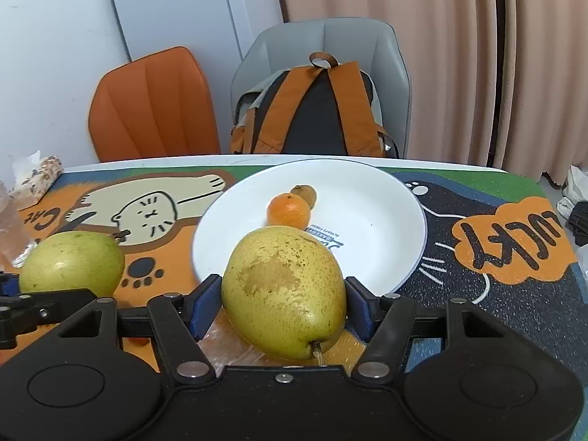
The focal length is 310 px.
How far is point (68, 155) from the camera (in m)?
0.861
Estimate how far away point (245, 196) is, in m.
0.326
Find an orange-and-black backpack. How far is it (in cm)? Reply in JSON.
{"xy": [316, 112], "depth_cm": 63.2}
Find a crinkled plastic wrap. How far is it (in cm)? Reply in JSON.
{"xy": [230, 347], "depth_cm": 20.7}
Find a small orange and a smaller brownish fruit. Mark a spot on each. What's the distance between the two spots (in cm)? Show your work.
Small orange: at (288, 210), depth ≈ 28.7 cm
Smaller brownish fruit: at (304, 194), depth ≈ 30.8 cm
Difference in the image plane ≈ 2.2 cm
Depth difference = 30.8 - 28.7 = 2.1 cm
Distance = √(difference in the image plane² + depth difference²) = √(2.2² + 2.1²) = 3.0 cm
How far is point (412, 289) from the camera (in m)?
0.235
